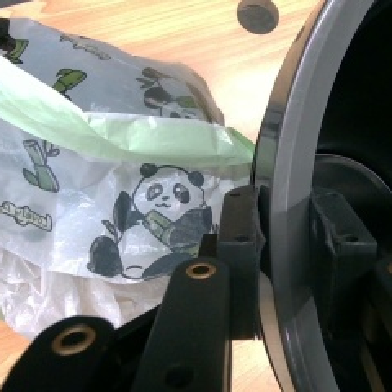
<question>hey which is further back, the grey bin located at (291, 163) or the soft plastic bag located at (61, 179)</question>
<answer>soft plastic bag</answer>
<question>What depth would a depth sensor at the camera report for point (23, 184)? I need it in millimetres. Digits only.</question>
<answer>195</answer>
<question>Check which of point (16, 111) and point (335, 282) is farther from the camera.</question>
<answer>point (16, 111)</answer>
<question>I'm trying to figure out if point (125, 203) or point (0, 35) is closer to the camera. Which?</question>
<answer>point (125, 203)</answer>
